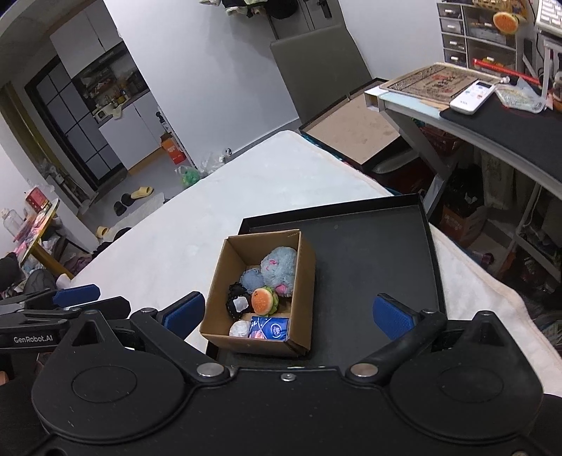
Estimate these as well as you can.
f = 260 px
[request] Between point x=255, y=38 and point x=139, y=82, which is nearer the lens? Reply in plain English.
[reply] Point x=139, y=82 and point x=255, y=38 differ in depth, and the closer of them is point x=255, y=38.
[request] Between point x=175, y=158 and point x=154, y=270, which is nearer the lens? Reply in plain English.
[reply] Point x=154, y=270 and point x=175, y=158 differ in depth, and the closer of them is point x=154, y=270.
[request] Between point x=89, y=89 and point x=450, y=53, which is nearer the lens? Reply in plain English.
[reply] Point x=450, y=53 and point x=89, y=89 differ in depth, and the closer of them is point x=450, y=53.
